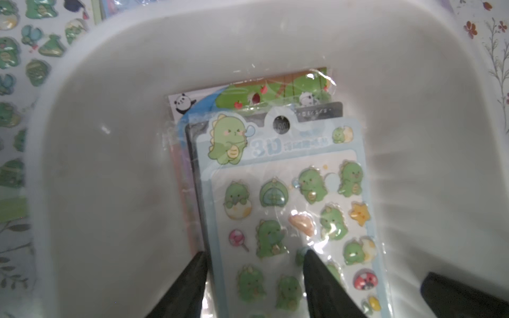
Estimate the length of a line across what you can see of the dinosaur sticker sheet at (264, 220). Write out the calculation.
Real size ≈ 8.3 cm
Endpoints: (204, 231), (370, 203)
Apparent size = √((370 − 204)² + (231 − 203)²) = 168 px
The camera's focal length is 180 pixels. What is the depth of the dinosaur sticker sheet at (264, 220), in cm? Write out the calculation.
Distance = focal length × real size ÷ apparent size = 180 × 8.3 ÷ 168 = 8.9 cm
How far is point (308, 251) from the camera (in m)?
0.088
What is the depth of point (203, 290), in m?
0.086
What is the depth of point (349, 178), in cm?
9.0
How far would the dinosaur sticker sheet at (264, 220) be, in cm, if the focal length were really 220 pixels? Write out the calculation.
Distance = focal length × real size ÷ apparent size = 220 × 8.3 ÷ 168 = 10.9 cm
